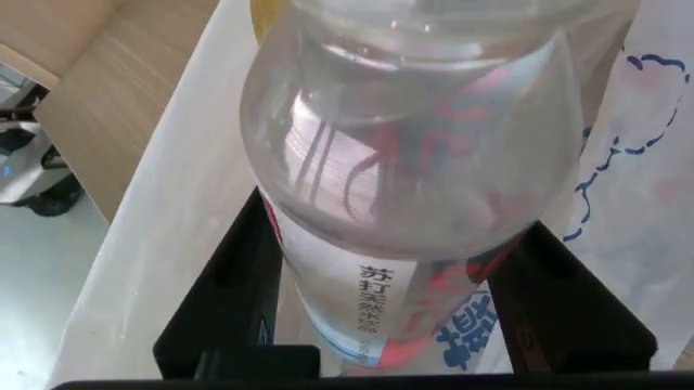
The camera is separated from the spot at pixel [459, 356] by 170mm.
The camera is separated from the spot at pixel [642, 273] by 165mm.
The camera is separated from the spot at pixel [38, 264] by 1287mm.
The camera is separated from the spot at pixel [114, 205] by 316mm.
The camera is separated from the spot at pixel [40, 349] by 1121mm.
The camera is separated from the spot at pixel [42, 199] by 1295mm.
